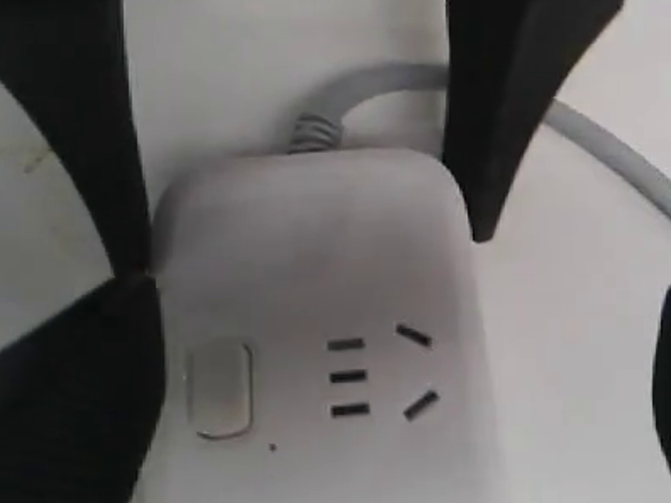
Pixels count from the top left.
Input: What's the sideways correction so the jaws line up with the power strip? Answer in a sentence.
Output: Seen from the wrist camera, the power strip is offset from the fingertips by 1.5 centimetres left.
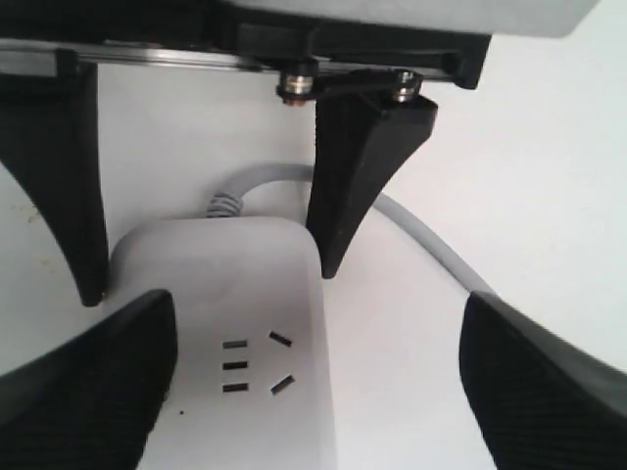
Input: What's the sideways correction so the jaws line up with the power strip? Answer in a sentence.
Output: Seen from the wrist camera, the power strip is offset from the fingertips by 2.1 centimetres left.
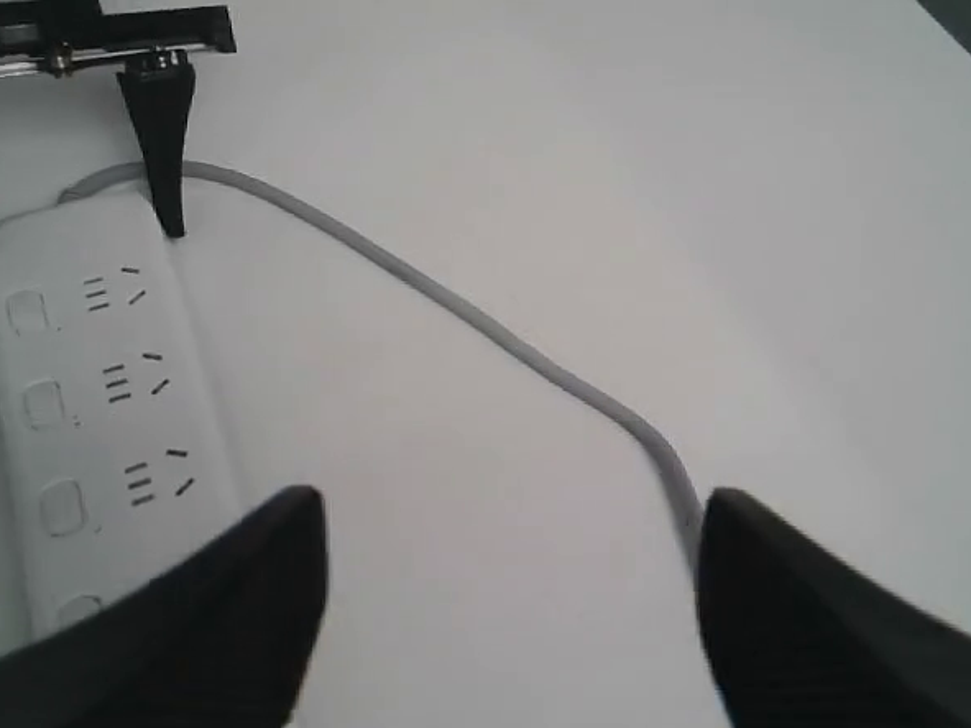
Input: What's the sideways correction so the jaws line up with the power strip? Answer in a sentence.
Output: Seen from the wrist camera, the power strip is offset from the fingertips by 13.8 centimetres left.
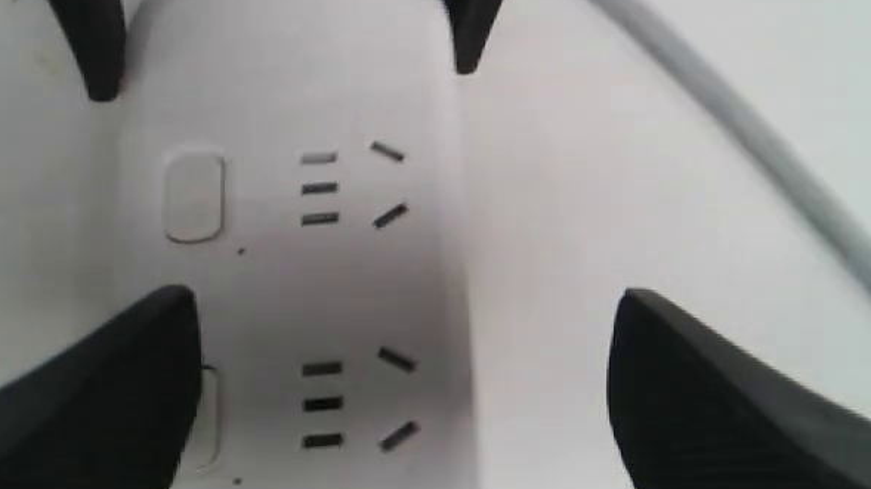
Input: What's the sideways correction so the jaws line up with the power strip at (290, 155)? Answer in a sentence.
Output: Seen from the wrist camera, the power strip is offset from the fingertips by 2.3 centimetres left.
